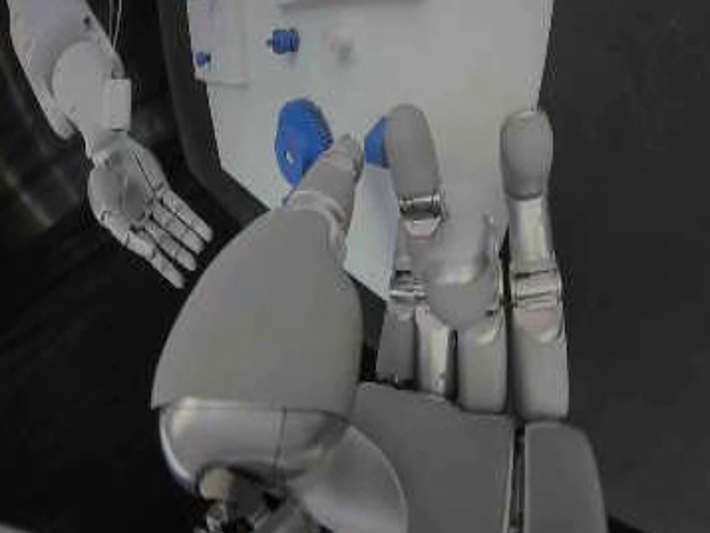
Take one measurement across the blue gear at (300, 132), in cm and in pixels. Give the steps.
Actual size ≈ 4.6 cm
Edge pixels: (278, 160), (320, 109)
Size in the image = √((320 − 278)² + (160 − 109)²) = 66 px
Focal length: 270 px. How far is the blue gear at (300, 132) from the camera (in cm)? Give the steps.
Distance = focal length × actual size / size in the image = 270 × 4.6 / 66 = 18.8 cm
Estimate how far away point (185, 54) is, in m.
0.338
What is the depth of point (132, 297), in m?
0.703
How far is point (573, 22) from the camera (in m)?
0.071
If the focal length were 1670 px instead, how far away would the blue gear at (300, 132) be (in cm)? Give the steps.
Distance = focal length × actual size / size in the image = 1670 × 4.6 / 66 = 116.4 cm
